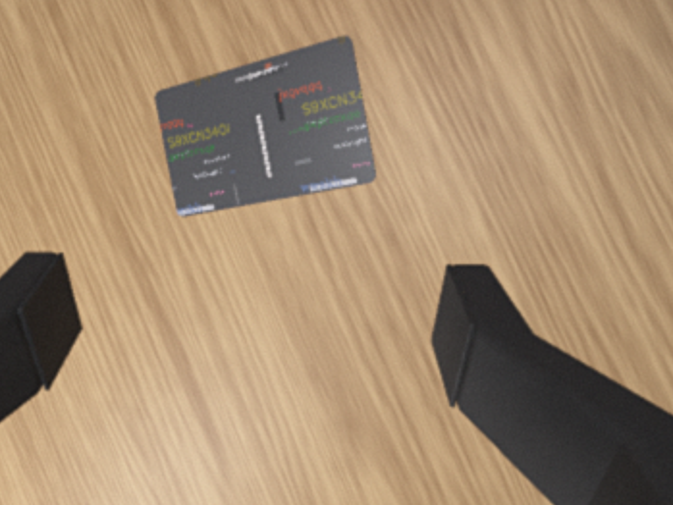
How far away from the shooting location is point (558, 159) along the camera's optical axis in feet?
0.561

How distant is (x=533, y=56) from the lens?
0.167m

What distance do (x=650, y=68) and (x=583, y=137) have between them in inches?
1.03

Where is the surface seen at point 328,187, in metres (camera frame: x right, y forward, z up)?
(-0.003, 0.191, 0.025)

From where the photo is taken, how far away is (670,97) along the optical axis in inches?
6.33

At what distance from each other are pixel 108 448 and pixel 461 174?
20.5cm

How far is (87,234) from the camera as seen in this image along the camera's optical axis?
0.738ft

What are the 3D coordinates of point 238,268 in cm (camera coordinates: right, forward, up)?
(-4.1, 20.8, -0.6)

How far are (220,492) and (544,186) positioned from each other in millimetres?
183

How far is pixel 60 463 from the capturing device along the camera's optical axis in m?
0.253

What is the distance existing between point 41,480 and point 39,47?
21.8 centimetres

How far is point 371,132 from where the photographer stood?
184 millimetres

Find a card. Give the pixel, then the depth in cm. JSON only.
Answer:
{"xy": [267, 130], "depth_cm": 19.3}

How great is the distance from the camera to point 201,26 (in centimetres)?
19.3

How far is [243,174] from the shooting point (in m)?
0.199
